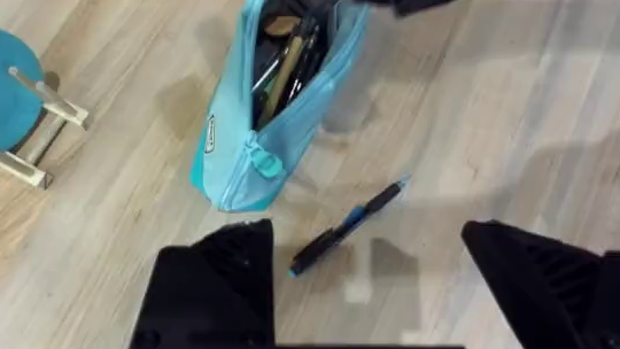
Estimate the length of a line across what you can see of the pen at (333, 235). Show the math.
Real size ≈ 14.4 cm
Edges: (289, 272), (404, 177)
Apparent size = √((404 - 289)² + (272 - 177)²) = 149 px
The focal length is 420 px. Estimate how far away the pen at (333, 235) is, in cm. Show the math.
Distance = focal length · real size / apparent size = 420 · 14.4 / 149 = 40.6 cm
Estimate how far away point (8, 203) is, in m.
0.389
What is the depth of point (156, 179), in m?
0.397
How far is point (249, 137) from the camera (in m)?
0.301
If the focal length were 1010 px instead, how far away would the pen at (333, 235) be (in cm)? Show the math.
Distance = focal length · real size / apparent size = 1010 · 14.4 / 149 = 97.6 cm
